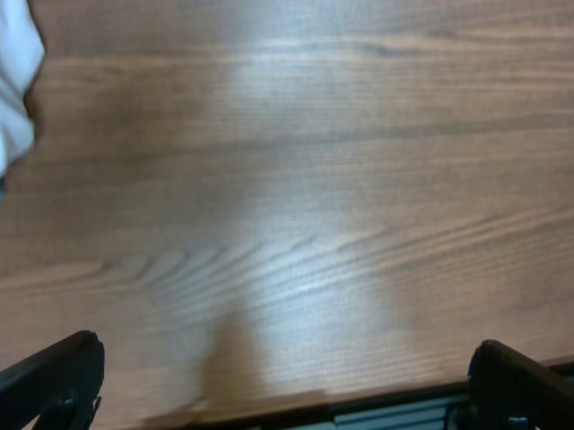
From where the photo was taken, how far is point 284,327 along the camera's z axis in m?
0.383

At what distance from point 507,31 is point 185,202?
0.973 ft

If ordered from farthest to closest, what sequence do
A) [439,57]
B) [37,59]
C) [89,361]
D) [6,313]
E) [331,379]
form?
[331,379]
[6,313]
[439,57]
[37,59]
[89,361]

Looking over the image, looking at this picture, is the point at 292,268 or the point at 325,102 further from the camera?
the point at 292,268

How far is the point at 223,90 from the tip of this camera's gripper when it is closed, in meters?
0.245

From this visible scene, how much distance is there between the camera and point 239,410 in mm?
413

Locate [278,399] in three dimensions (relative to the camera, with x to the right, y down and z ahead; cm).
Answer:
(-0.9, 19.9, 41.5)

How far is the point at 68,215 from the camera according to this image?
1.034 ft

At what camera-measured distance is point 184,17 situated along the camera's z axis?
0.907 feet

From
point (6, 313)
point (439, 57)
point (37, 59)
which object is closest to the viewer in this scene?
point (37, 59)

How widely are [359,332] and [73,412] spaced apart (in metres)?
0.345

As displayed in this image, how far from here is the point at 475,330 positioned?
1.370 feet

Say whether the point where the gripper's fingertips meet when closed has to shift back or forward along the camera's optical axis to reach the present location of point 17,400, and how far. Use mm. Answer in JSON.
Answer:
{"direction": "back", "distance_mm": 28}

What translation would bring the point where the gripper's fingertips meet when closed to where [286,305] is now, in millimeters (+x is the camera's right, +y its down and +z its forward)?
(0, 53, 279)

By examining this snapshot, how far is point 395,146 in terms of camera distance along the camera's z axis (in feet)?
1.087

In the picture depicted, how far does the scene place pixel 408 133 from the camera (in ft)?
1.079

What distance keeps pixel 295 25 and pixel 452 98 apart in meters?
0.143

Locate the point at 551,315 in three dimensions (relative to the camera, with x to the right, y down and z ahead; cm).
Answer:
(29.5, 11.2, 42.5)

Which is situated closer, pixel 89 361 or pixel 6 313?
pixel 89 361

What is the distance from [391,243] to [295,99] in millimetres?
160

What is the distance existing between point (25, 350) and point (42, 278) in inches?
3.12

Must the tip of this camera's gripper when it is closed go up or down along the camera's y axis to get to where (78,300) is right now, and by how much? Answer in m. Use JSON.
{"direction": "down", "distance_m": 0.042}

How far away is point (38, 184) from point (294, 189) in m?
0.203

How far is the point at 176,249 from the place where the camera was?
1.109 feet

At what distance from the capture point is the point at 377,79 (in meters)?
0.310

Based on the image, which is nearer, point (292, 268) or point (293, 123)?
point (293, 123)

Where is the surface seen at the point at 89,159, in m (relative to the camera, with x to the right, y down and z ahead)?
(-0.154, -0.043, 0.302)
